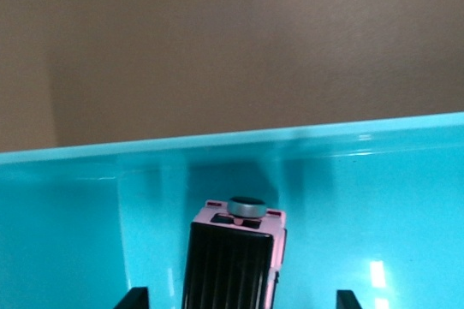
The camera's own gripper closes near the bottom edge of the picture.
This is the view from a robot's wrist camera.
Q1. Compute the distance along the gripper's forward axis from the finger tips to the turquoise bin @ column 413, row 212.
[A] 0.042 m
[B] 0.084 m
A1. A

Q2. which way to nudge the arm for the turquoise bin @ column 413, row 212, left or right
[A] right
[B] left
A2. A

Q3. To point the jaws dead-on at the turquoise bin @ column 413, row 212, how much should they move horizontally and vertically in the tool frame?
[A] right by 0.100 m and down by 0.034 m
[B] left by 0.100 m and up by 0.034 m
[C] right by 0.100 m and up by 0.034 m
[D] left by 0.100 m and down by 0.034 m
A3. C

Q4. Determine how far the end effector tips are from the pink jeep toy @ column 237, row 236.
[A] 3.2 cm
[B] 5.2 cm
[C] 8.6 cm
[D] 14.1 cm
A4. A

